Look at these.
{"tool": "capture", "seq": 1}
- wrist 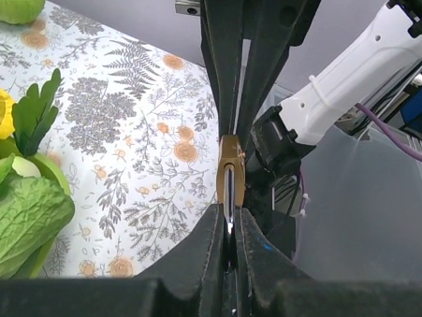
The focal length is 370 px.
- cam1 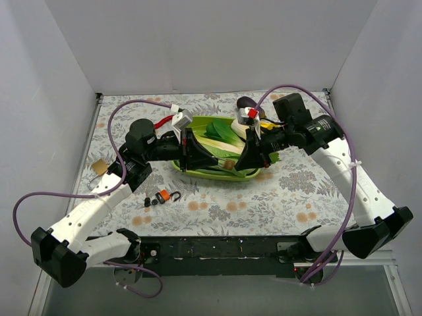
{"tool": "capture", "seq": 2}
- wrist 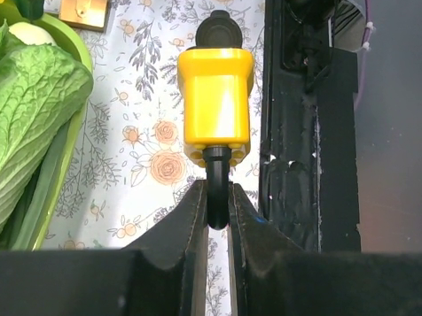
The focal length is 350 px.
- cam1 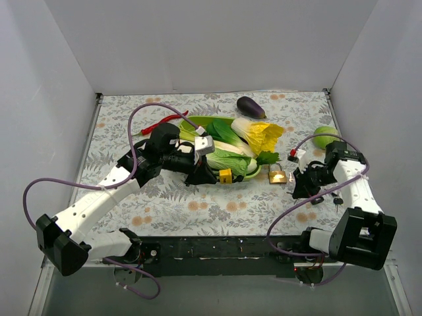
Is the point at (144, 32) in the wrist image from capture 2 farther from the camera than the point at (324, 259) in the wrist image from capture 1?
No.

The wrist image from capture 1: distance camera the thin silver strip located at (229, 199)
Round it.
Roughly 14 cm.

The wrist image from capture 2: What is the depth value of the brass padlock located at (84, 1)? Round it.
Roughly 40 cm.

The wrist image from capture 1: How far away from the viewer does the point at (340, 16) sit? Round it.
Roughly 69 cm.

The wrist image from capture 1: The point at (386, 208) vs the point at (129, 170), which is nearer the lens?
The point at (129, 170).

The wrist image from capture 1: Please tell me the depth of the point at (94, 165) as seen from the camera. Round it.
Roughly 52 cm.

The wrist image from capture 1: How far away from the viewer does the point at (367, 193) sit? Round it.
Roughly 73 cm.

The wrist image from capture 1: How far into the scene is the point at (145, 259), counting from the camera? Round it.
Roughly 47 cm.

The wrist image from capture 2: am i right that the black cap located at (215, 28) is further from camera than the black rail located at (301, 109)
No.

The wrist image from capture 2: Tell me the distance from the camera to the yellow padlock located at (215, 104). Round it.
Roughly 12 cm.

